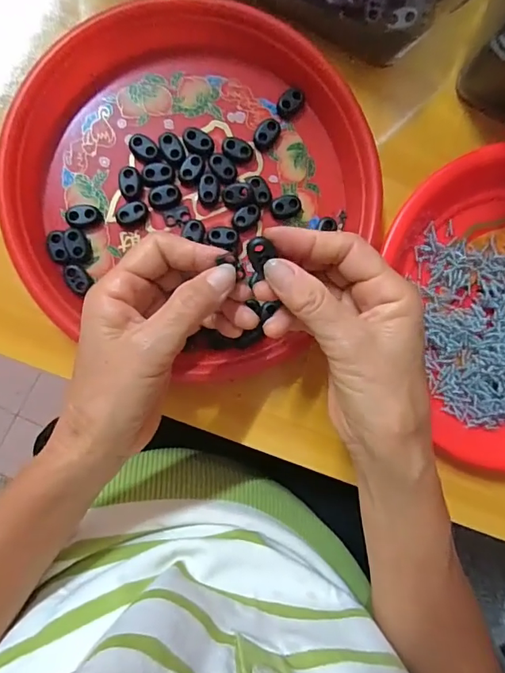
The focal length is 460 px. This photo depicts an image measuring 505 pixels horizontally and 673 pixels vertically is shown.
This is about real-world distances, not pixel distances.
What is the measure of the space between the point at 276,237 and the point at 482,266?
187 millimetres

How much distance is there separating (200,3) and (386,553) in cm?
36.6

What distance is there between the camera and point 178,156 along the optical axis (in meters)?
0.313

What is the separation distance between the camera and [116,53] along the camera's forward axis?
30.2 centimetres

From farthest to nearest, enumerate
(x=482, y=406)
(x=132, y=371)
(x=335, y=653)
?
(x=482, y=406)
(x=335, y=653)
(x=132, y=371)

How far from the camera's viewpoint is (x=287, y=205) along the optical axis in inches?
12.60

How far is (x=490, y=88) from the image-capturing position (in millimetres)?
329

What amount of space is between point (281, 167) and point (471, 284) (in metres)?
0.165

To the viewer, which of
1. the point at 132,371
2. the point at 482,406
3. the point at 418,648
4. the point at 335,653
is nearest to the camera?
the point at 132,371

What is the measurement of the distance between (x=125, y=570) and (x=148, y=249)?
193mm

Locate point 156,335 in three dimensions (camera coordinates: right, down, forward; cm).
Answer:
(-4.7, 0.0, 22.3)

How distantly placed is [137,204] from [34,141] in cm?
7.2

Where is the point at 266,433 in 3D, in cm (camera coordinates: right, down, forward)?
(1.0, 6.9, 32.7)

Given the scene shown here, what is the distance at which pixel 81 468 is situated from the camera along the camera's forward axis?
22.9 centimetres

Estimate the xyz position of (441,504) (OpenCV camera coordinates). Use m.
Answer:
(0.105, 0.093, 0.254)

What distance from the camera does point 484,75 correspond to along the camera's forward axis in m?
0.326

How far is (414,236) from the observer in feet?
1.080

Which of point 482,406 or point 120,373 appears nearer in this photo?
point 120,373

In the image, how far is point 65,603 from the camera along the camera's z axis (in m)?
0.274

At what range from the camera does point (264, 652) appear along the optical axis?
0.784ft

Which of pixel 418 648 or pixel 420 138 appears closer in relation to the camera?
pixel 418 648

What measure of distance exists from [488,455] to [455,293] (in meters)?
0.127

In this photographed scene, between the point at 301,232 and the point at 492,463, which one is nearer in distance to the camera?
the point at 301,232
